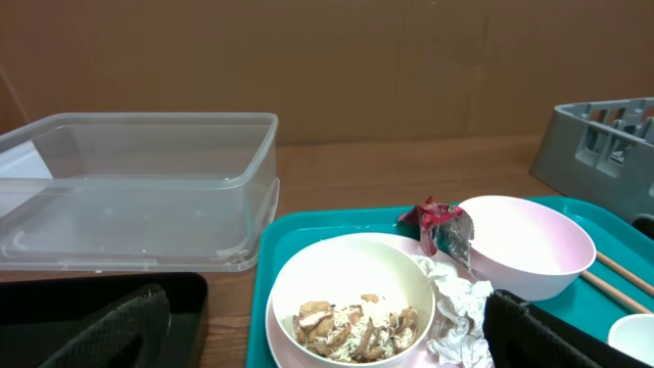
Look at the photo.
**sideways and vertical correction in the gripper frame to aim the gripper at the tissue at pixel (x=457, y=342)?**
right 3.7 inches, down 5.2 inches

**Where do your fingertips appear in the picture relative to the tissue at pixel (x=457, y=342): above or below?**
above

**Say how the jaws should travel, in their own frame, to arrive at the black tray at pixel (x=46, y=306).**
left 9.4 inches, down 5.6 inches, forward 5.2 inches

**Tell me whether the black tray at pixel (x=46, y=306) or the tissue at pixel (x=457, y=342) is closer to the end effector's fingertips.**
the tissue

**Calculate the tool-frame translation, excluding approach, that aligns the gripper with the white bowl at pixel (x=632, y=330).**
right 6.6 inches, down 3.1 inches

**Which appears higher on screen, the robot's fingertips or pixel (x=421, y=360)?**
the robot's fingertips

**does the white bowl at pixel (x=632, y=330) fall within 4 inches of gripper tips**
no

